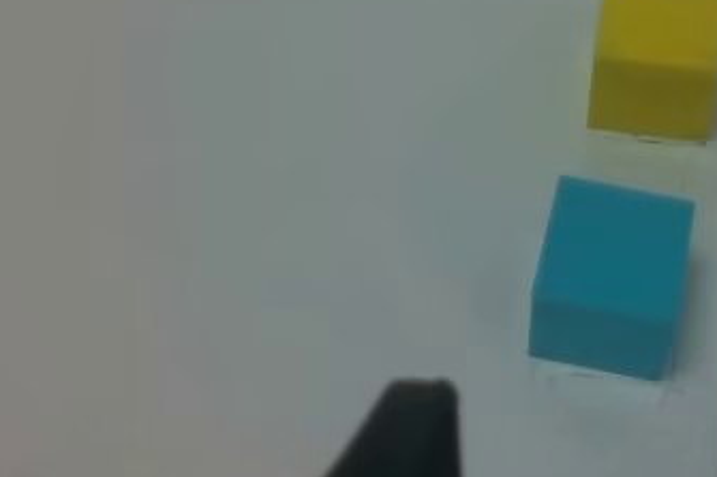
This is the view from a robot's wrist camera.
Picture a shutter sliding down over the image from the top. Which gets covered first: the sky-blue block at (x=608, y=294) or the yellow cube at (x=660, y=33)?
The yellow cube
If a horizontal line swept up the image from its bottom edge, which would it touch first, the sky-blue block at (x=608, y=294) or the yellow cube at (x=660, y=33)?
The sky-blue block
